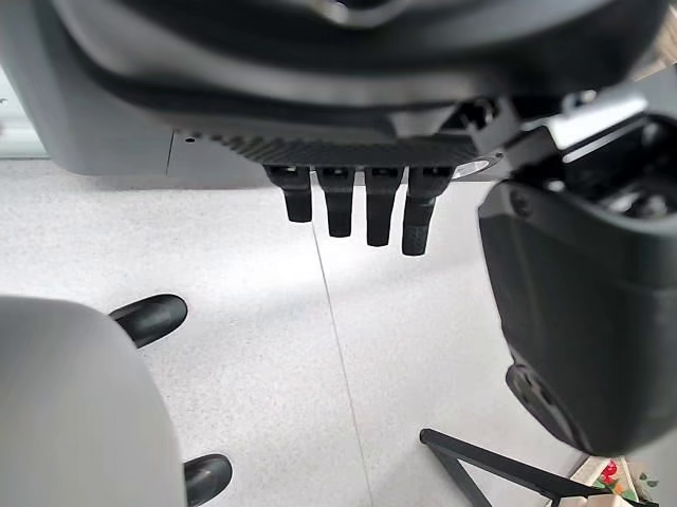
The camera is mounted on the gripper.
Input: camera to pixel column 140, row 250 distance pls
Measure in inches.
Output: 19.8
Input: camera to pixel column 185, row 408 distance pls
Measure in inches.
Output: 20.0
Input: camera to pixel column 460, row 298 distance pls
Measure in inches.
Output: 36.0
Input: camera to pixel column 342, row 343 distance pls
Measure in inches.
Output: 26.5
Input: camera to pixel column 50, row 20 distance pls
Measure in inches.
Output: 8.6
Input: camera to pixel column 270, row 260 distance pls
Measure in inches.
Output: 24.3
